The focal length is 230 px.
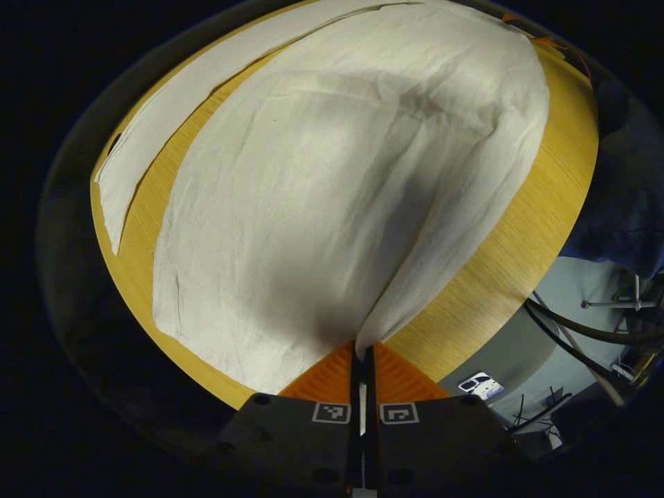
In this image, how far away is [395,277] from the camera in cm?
13.0

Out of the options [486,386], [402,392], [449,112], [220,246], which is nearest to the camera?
[402,392]

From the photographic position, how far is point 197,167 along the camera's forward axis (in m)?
0.146

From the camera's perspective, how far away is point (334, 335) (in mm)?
143

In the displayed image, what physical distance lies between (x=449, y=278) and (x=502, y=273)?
40 millimetres

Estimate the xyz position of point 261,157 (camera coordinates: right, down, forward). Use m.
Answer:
(-0.050, -0.070, 0.135)

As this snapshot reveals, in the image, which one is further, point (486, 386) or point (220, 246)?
point (486, 386)

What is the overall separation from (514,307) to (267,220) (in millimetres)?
187

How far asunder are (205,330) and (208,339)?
0.038ft

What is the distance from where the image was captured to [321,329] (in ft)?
0.471

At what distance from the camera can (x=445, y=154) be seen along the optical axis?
11.4cm

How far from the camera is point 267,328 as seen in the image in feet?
0.496

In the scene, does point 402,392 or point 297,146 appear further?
point 297,146

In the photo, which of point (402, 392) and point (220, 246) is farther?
point (220, 246)

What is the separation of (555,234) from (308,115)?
0.674ft

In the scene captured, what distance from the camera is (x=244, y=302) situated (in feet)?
0.497

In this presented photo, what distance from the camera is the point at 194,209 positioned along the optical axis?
0.150 metres

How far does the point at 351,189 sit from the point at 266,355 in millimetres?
153

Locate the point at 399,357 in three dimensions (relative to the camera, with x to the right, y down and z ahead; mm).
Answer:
(37, 72, 111)

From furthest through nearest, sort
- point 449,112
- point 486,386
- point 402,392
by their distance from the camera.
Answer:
point 486,386 > point 449,112 > point 402,392

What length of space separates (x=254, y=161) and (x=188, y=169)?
0.071 metres

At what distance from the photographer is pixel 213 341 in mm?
163

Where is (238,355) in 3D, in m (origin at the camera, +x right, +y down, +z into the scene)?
(-0.086, 0.103, 0.161)
